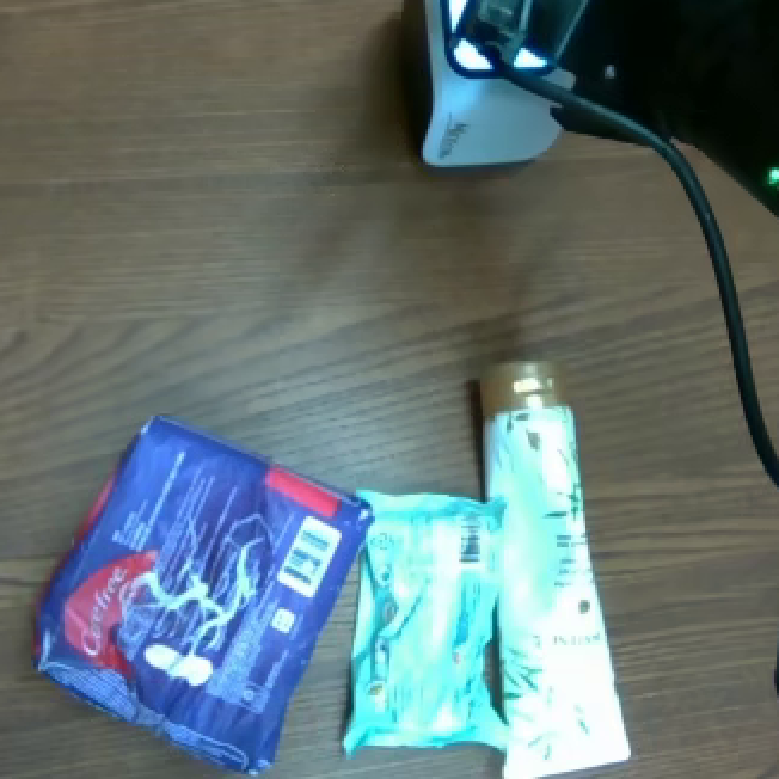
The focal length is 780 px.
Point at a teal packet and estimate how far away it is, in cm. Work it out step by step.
Position in the image: (421, 706)
Opposite edges: (357, 623), (493, 623)
Size in the image = 493 − 357 = 136 px
True size ≈ 7.0 cm
Distance from the camera = focal length × true size ÷ size in the image = 780 × 7.0 ÷ 136 = 40.1 cm
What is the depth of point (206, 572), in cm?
34.6
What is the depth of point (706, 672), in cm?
43.5
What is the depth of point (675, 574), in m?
0.449
